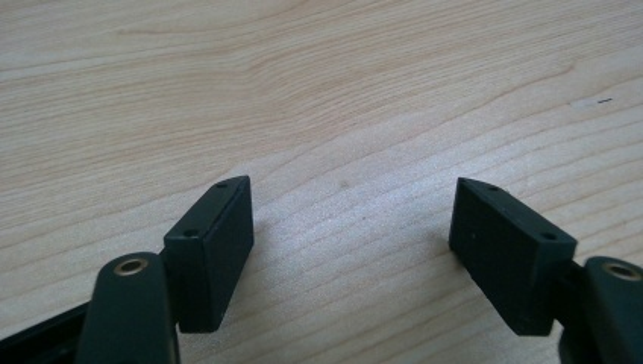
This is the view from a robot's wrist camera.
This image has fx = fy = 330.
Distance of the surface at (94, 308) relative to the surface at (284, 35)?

14.1 centimeters or so.

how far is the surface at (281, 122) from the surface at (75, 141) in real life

Around 8.2 centimeters, point to point.

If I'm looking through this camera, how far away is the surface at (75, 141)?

About 12.9 centimeters.

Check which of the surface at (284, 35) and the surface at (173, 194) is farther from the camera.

The more distant is the surface at (284, 35).

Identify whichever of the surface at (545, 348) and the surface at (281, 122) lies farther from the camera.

My answer is the surface at (281, 122).

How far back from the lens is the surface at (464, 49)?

15.4 centimeters or so.

